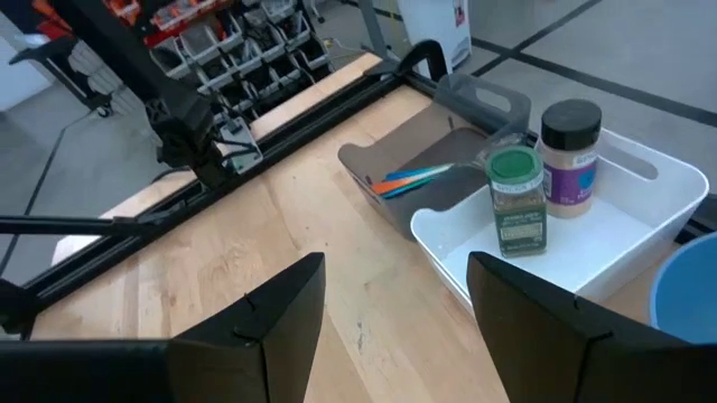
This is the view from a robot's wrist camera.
Hey, which is nearer the camera, point (5, 152) or point (606, 206)?
=> point (606, 206)
Which is closer: point (151, 120), point (443, 288)?
=> point (443, 288)
What's the range from the camera to point (299, 305)?
=> 7.8cm
Depth estimate for point (436, 383), please.
=> 30.9cm
Does the gap between the lens and point (606, 57) exceed 92cm? Yes or no?
=> yes
What distance separates point (606, 57) from point (606, 206)?
=> 190.7cm
